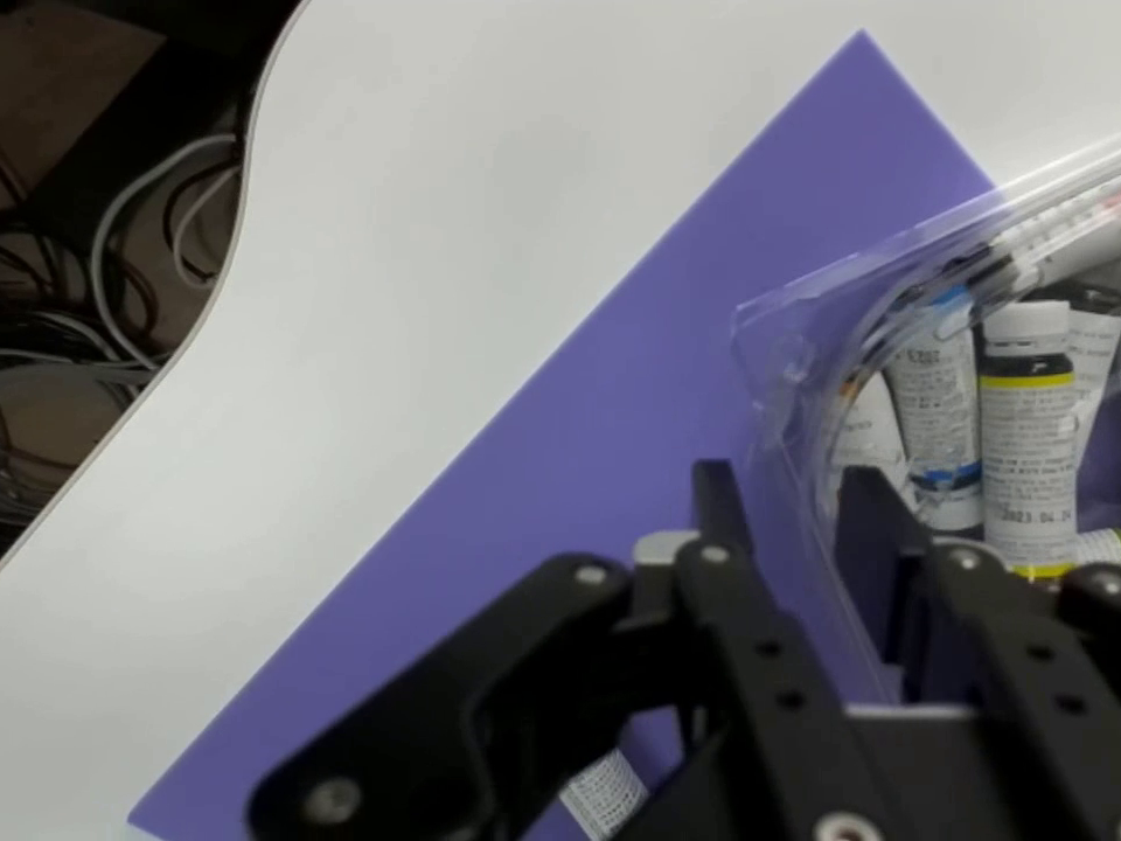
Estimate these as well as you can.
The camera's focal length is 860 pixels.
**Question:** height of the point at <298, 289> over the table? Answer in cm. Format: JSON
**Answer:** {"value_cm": 0.0}

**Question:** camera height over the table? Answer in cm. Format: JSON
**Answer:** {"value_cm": 24.6}

